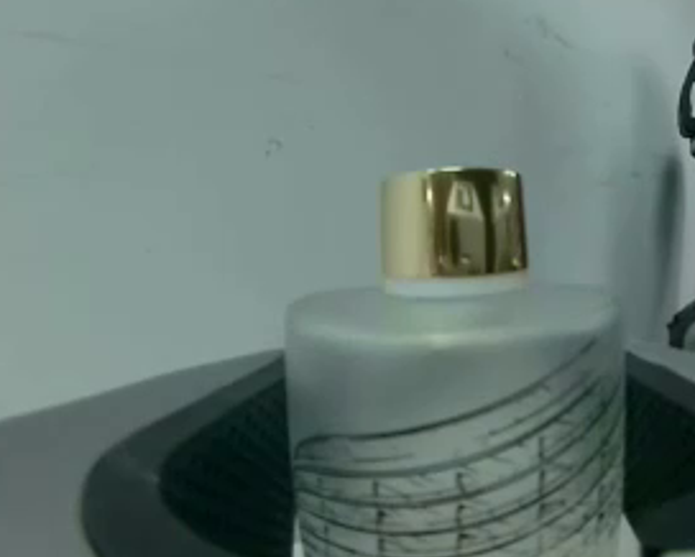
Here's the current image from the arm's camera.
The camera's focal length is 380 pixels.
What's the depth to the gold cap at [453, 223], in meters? ~0.066 meters
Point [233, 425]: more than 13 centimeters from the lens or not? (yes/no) No
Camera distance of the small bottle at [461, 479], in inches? ~2.4 inches
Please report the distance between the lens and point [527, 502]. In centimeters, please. ~6.1 centimeters
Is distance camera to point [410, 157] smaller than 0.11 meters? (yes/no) No
